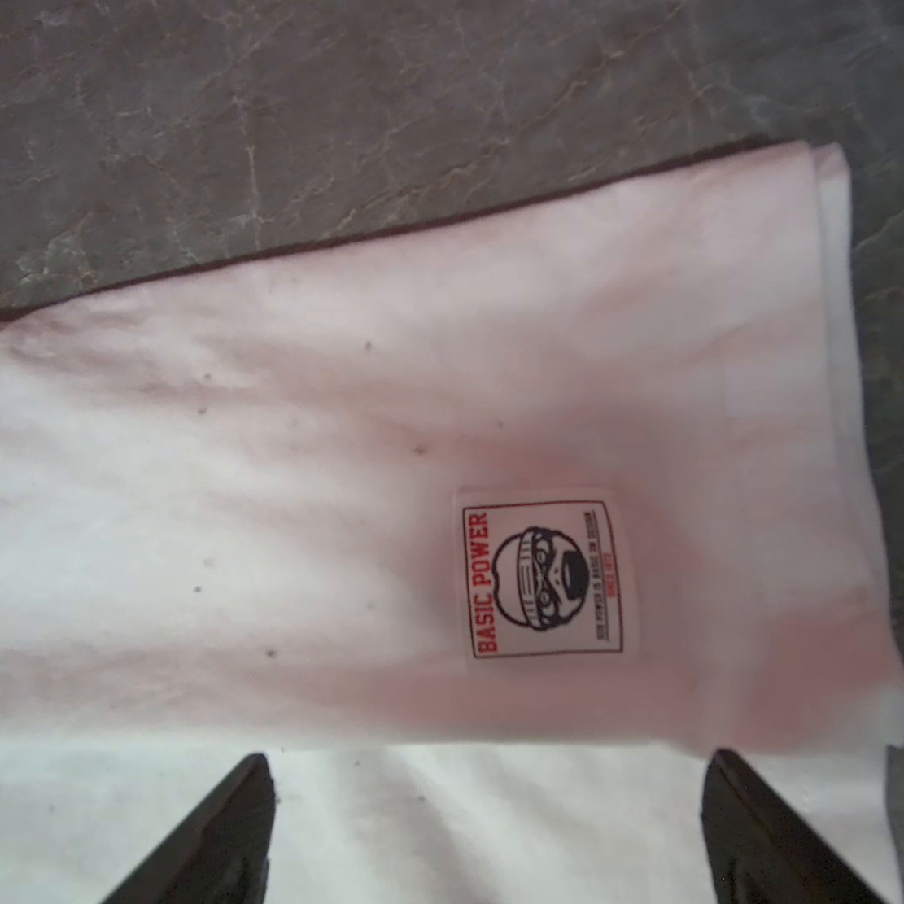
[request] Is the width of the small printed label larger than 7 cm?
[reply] no
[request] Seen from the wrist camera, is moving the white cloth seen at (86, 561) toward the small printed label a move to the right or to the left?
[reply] right
